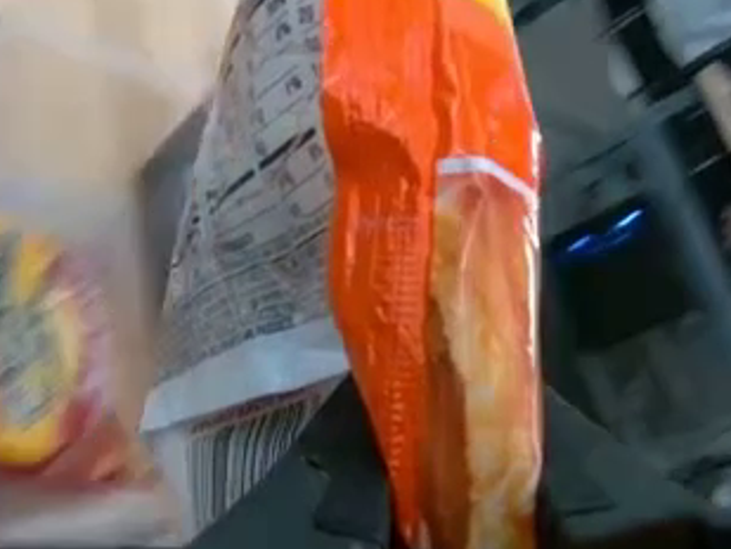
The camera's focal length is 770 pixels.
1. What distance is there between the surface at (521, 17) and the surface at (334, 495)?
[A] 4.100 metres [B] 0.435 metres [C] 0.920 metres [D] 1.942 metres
A
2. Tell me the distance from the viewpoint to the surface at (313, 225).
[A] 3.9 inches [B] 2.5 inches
A
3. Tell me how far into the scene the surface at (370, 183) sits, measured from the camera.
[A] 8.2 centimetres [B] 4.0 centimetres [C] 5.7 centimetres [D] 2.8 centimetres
A
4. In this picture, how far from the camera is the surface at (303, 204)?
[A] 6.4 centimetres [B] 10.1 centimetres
B
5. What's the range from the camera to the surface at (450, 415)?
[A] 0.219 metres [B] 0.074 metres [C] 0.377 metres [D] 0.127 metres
B
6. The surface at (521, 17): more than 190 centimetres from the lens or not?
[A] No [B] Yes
B
